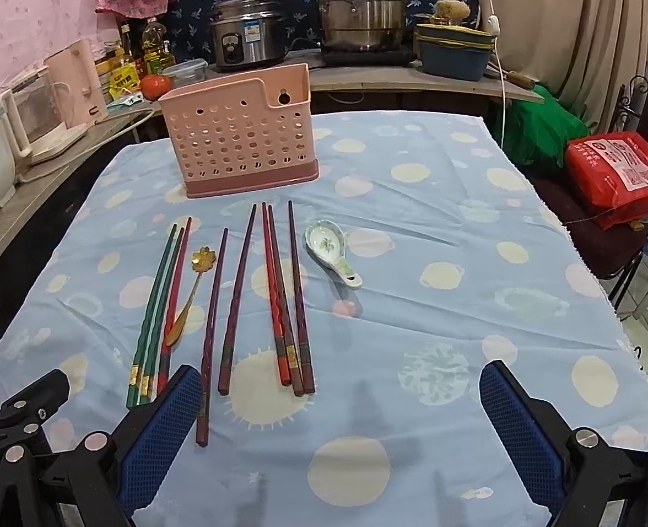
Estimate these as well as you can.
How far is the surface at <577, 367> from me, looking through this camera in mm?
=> 208
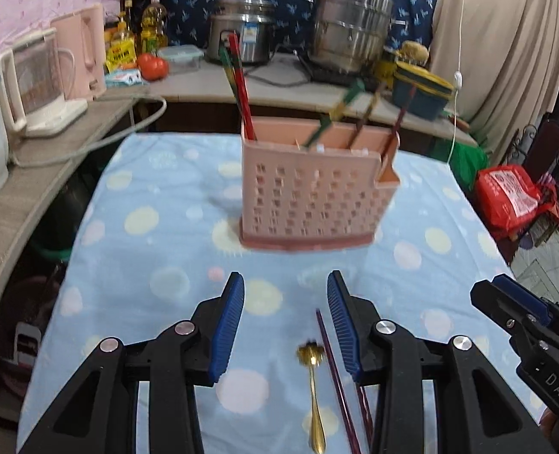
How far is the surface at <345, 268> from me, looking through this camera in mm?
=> 323
